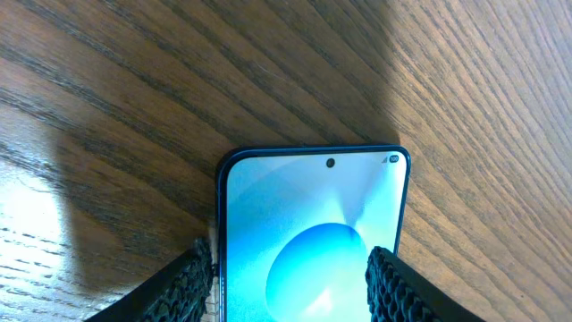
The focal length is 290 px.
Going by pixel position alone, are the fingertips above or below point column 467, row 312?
above
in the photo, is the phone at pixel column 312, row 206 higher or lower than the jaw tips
higher
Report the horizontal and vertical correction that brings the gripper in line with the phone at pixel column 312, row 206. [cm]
0.9 centimeters right; 1.3 centimeters up
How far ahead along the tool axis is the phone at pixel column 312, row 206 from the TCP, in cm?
1.4 centimeters
